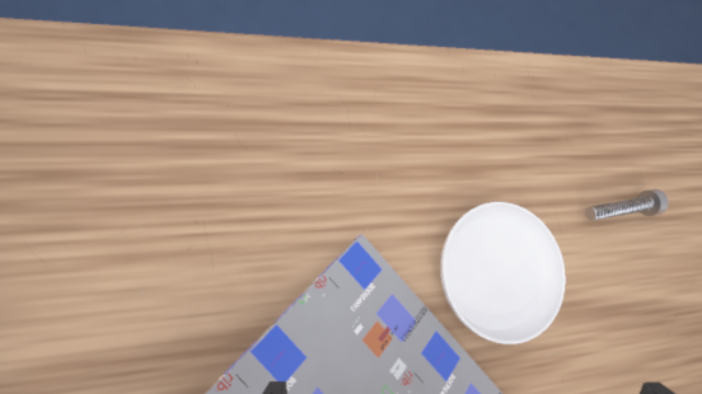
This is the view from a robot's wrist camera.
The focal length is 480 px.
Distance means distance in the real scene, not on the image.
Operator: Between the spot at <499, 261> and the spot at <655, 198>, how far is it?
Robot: 10.6 centimeters.
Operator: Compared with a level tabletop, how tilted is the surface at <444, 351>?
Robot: 17 deg.
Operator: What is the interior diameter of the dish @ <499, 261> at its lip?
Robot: 6.7 centimeters.
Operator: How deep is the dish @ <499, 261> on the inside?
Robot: 1.0 centimeters.
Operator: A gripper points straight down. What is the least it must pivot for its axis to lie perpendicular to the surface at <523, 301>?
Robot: 0 deg.
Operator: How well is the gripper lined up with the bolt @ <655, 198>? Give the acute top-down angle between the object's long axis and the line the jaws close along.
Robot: 12 deg.
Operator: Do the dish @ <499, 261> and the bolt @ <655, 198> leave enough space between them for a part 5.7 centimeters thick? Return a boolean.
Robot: False
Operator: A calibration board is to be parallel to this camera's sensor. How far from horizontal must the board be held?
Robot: 23 deg.
